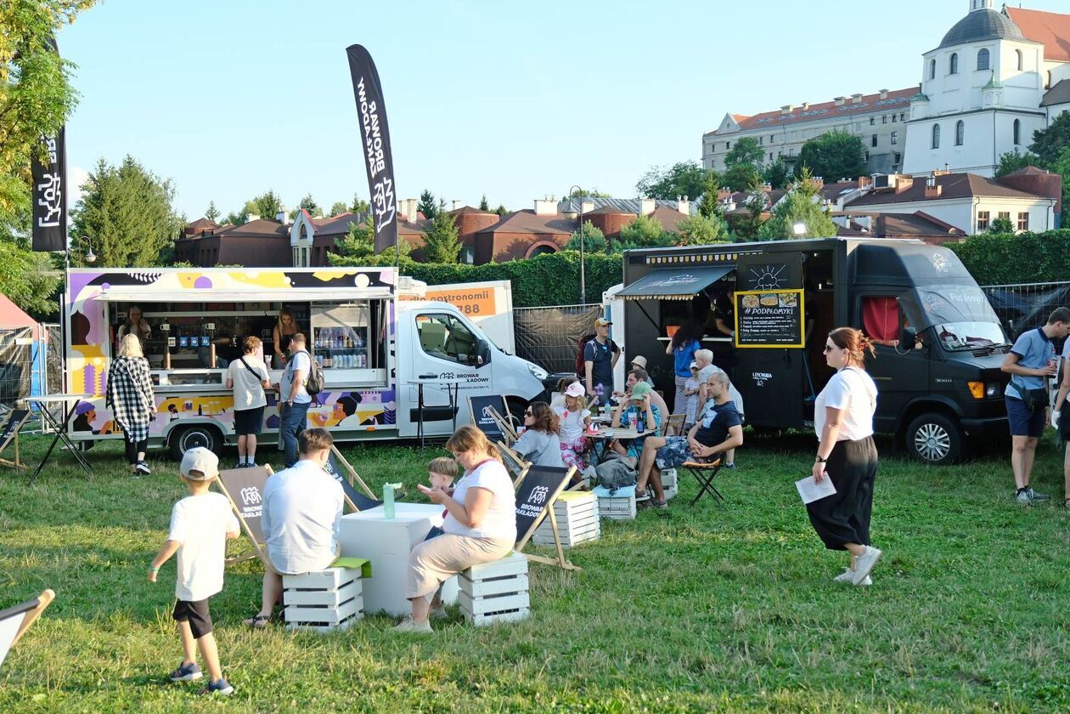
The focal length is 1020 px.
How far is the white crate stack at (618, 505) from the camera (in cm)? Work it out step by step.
Endpoints: (597, 503), (636, 503)
Real size ≈ 33.7 cm
Apparent size = 636 − 597 = 39 px
Depth = focal length × real size ÷ apparent size = 1020 × 33.7 ÷ 39 = 881.4 cm
